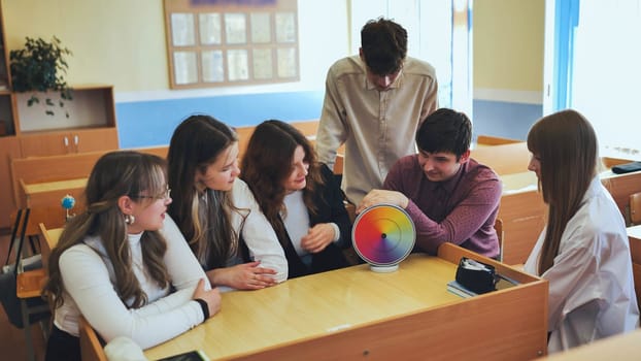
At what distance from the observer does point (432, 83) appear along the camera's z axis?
2.54m

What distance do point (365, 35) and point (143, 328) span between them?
129cm

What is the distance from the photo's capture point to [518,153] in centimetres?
428

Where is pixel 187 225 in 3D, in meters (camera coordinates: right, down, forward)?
(-0.40, 0.13, 1.93)

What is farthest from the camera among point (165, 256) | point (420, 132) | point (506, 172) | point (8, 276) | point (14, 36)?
point (14, 36)

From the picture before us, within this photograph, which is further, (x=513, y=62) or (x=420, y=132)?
(x=513, y=62)

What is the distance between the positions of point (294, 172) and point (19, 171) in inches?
106

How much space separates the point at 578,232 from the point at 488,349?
1.50 ft

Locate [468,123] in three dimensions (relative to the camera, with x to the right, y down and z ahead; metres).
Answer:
(0.48, -0.18, 2.08)

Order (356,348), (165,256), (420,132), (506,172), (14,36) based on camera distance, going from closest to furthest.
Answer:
1. (356,348)
2. (165,256)
3. (420,132)
4. (506,172)
5. (14,36)

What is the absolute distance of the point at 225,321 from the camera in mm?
1643

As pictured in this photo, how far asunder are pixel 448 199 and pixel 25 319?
69.6 inches

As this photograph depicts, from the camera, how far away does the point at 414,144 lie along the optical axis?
8.60 ft

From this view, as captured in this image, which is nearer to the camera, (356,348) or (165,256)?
(356,348)

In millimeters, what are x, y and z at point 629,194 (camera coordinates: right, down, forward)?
(1570, 71, 3279)

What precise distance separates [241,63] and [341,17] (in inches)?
51.6

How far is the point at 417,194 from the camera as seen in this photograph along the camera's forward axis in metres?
2.21

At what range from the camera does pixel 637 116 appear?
4238mm

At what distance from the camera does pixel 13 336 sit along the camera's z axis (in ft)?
10.9

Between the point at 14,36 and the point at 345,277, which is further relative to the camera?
the point at 14,36

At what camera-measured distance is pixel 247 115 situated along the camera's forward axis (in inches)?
267

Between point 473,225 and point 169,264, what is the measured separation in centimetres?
96

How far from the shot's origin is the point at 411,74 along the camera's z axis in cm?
253
